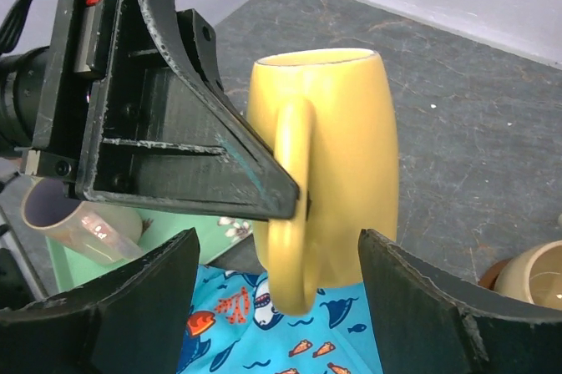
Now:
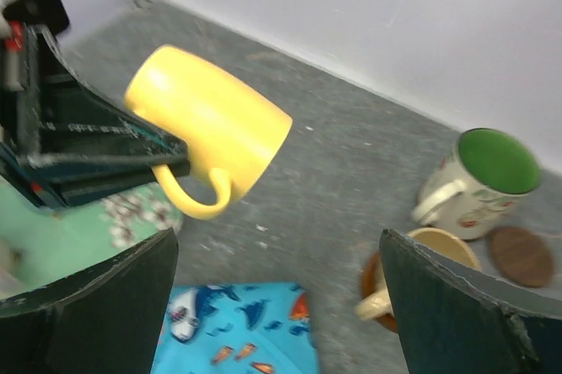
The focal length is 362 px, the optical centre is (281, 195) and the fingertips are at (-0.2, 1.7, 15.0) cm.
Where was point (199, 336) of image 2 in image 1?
[280, 325]
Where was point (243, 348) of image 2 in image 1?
[322, 345]
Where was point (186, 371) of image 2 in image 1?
[265, 357]
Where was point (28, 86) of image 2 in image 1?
[104, 68]
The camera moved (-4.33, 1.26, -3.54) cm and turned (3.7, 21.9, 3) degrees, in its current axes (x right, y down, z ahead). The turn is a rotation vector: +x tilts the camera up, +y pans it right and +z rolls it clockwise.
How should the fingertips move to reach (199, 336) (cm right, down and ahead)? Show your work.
Match in image 1: (280, 325)
Lens distortion: small
With the camera's turn undone = (280, 325) rotated by (-3.7, -21.9, -3) degrees = (141, 367)
Parallax in x = 141 − 199 = -58 px
Pixels from centre = 141 − 281 = -140 px
Depth = (focal length × move right − pixels from centre × move ahead) / parallax = (362 × (-4.33) − (-140) × (-3.54)) / (-58) = (-1567.46 − 495.6) / (-58) = -2063.06 / (-58) = 35.6 cm
Right of the camera = (x − centre x) × depth / focal length = (199 − 281) × 35.6 / 362 = -8.1 cm
Down from the camera = (y − centre y) × depth / focal length = (336 − 195) × 35.6 / 362 = 13.9 cm
Offset = (right, down, depth) − fingertips = (-8.1, 13.9, 35.6) − (-0.2, 1.7, 15.0) = (-7.9, 12.2, 20.6) cm
Would closing now pinch that exact spot? no
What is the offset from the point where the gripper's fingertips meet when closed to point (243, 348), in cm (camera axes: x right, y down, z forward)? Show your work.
Match in image 1: (322, 345)
Lens distortion: small
With the camera's turn undone = (322, 345) rotated by (-3.7, -21.9, -3) degrees = (189, 379)
Parallax in x = 189 − 243 = -54 px
Pixels from centre = 189 − 281 = -92 px
Depth = (focal length × move right − pixels from centre × move ahead) / parallax = (362 × (-4.33) − (-92) × (-3.54)) / (-54) = (-1567.46 − 325.68) / (-54) = -1893.14 / (-54) = 35.1 cm
Right of the camera = (x − centre x) × depth / focal length = (243 − 281) × 35.1 / 362 = -3.7 cm
Down from the camera = (y − centre y) × depth / focal length = (348 − 195) × 35.1 / 362 = 14.8 cm
Offset = (right, down, depth) − fingertips = (-3.7, 14.8, 35.1) − (-0.2, 1.7, 15.0) = (-3.5, 13.1, 20.1) cm
Would closing now pinch that exact spot? no
